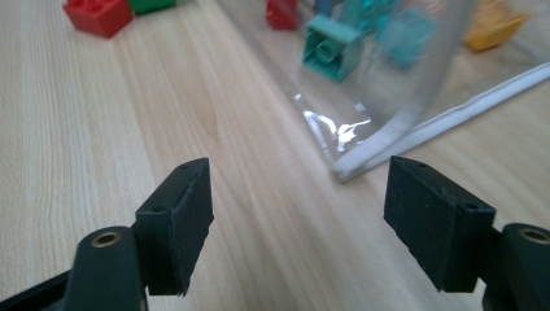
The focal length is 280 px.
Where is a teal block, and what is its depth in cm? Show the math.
Pixel: (332, 48)
Edges: (306, 38), (358, 60)
Size in pixels = √((358 - 306)² + (60 - 38)²) = 56 px
Real size ≈ 3.7 cm
Distance = focal length × real size / size in pixels = 280 × 3.7 / 56 = 18.5 cm
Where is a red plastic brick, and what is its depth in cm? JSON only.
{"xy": [97, 16], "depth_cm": 19.7}
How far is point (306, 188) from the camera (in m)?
0.15
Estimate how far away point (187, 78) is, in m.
0.19
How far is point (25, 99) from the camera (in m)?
0.18
